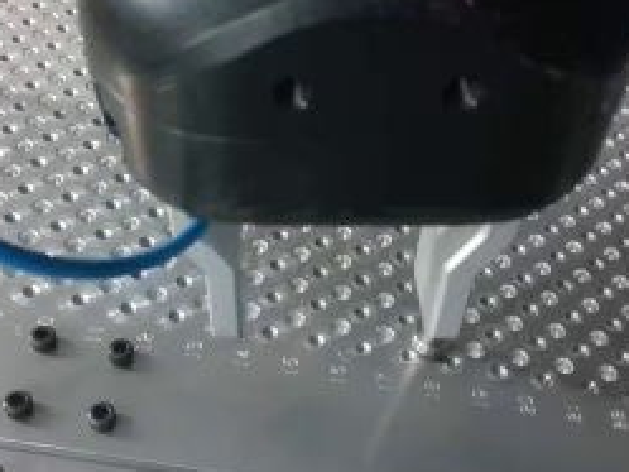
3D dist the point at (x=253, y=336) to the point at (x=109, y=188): 10.8 centimetres
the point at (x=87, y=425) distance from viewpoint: 27.4 centimetres
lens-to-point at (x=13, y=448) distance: 26.2 centimetres
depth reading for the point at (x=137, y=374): 29.4 centimetres
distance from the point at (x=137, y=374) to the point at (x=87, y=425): 2.9 centimetres
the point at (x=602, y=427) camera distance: 32.3 centimetres
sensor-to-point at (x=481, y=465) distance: 29.7 centimetres
